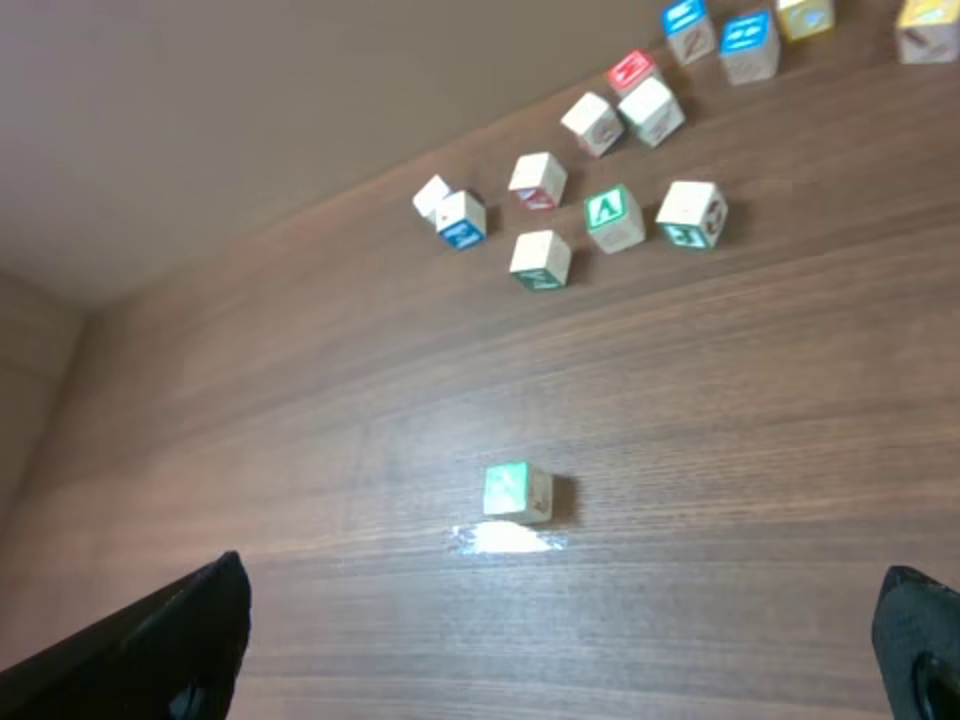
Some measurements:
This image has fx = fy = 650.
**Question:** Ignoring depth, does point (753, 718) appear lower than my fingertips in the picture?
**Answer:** Yes.

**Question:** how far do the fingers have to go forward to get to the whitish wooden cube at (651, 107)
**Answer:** Around 41.6cm to go.

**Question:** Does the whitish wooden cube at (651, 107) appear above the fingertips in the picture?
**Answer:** Yes.

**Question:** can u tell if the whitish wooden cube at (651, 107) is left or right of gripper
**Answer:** For the whitish wooden cube at (651, 107), it's right.

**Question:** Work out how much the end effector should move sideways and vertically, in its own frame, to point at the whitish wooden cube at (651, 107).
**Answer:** The gripper should go 6.0cm to the right and 4.3cm up.

